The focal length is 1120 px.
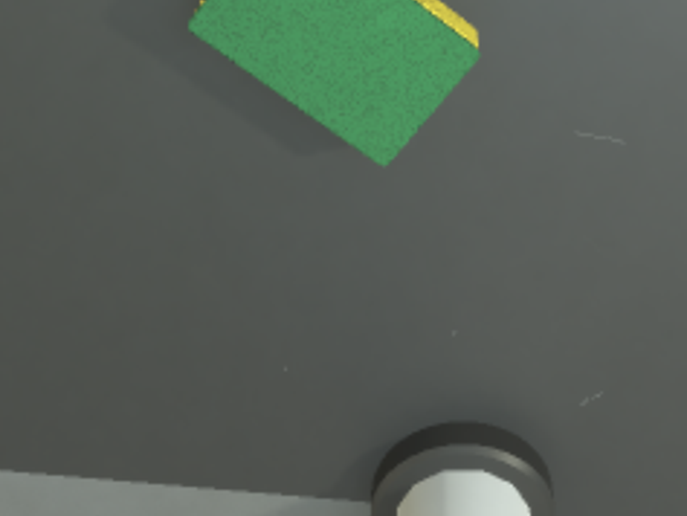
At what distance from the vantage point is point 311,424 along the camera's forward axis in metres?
0.547

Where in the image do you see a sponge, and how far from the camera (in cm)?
[334, 27], 41.6 cm

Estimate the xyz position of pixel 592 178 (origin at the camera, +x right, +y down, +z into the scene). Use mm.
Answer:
(107, -34, 471)

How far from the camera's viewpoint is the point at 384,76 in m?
0.425

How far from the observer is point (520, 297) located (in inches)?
19.82

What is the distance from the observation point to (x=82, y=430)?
0.558 m

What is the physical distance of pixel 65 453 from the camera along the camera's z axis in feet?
1.858

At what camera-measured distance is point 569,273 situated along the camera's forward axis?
19.51 inches

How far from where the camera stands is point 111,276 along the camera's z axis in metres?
0.513

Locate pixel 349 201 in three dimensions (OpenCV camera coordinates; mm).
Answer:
(3, -25, 485)

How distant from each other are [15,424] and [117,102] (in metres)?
0.181

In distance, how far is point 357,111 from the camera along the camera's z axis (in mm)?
433
